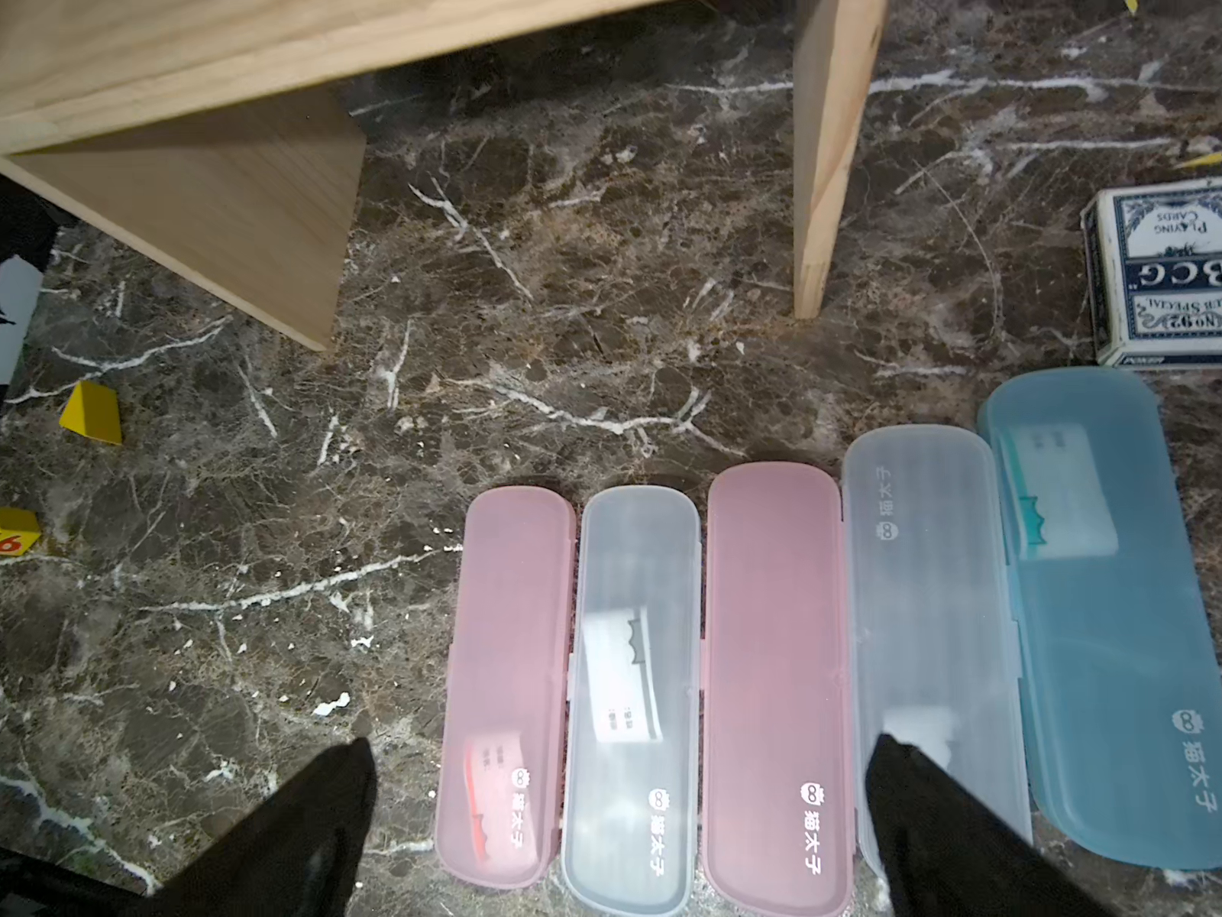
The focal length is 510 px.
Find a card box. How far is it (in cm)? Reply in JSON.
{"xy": [1181, 271], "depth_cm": 26.7}
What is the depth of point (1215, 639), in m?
0.25
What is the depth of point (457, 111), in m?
0.45
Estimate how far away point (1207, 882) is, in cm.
23.1
